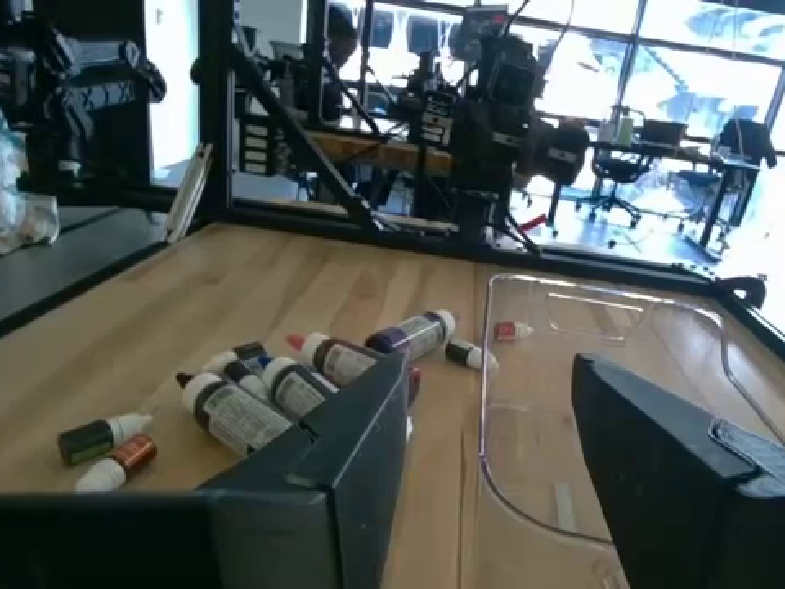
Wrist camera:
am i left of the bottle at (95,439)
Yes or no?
no
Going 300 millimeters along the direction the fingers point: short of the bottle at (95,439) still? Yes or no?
no
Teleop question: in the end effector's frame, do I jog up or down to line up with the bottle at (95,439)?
down
